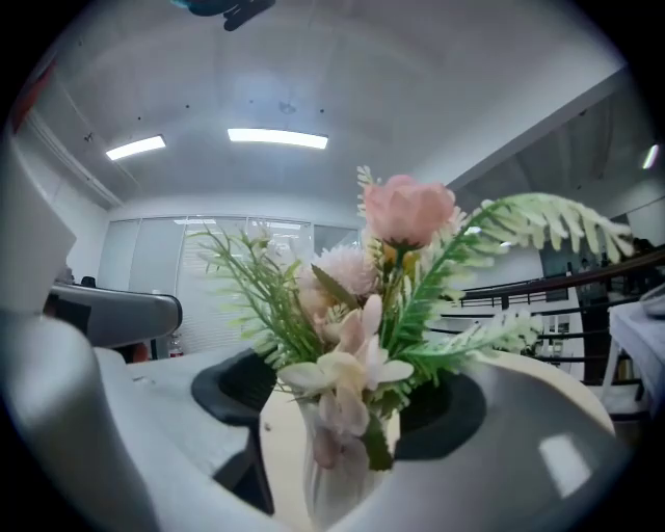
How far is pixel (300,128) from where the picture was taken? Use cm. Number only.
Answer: 205.0
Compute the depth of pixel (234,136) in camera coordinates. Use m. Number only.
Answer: 1.346
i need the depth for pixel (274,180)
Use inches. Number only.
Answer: 106.5
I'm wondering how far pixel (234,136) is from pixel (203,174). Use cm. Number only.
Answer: 169.0
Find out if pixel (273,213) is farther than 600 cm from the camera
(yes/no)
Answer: no
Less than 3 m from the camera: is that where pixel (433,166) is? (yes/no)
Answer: yes
